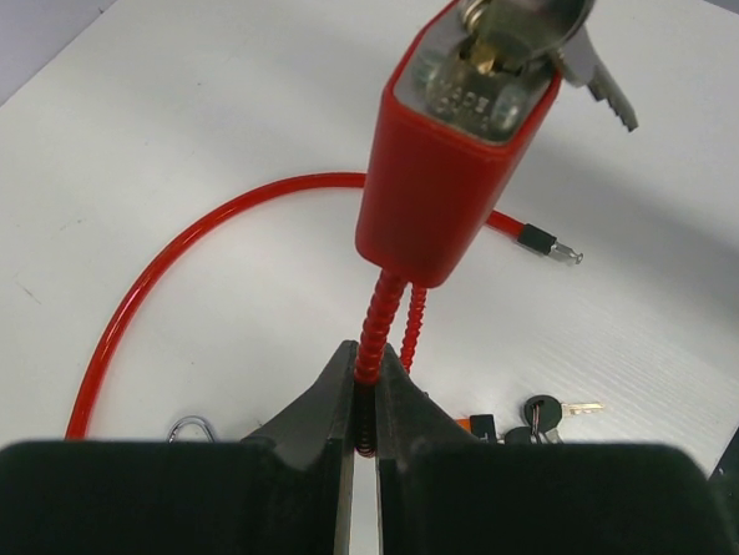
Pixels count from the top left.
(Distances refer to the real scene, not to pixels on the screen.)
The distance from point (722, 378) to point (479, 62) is 36.7cm.
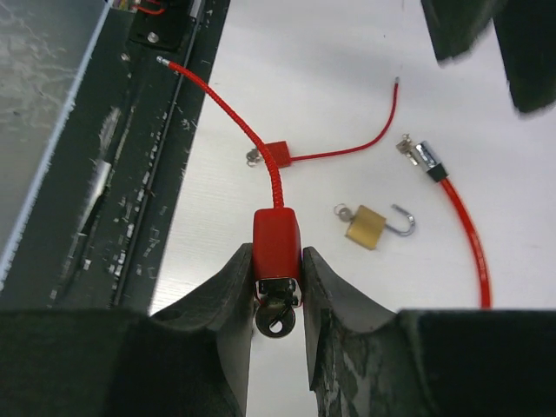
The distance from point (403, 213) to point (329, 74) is 23.8cm.
